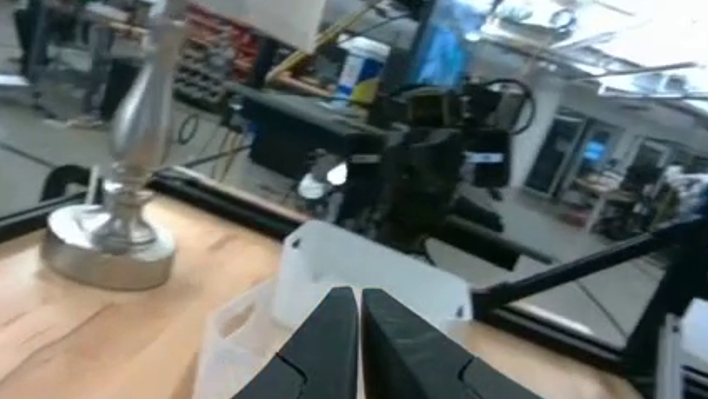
1. How far away does the spot at pixel 515,386 sit from the point where this was shot?
[A] 4 centimeters
[B] 10 centimeters
[C] 7 centimeters
[D] 16 centimeters
C
2. Need to know if the spot at pixel 429,0 is further from the camera than the spot at pixel 643,92.
[A] Yes
[B] No
B
3. At what distance from the camera does the spot at pixel 426,74 appear?
[A] 48 centimeters
[B] 104 centimeters
B
4. Estimate the camera's range to the spot at pixel 65,84.
[A] 357 centimeters
[B] 1052 centimeters
[C] 613 centimeters
[D] 208 centimeters
A
5. Tell me how far into the scene the spot at pixel 541,361 sits, measured from the camera.
[A] 66 centimeters
[B] 28 centimeters
[C] 43 centimeters
[D] 101 centimeters
A
6. How far does the camera sit from the spot at pixel 616,346?
[A] 41 centimeters
[B] 73 centimeters
B
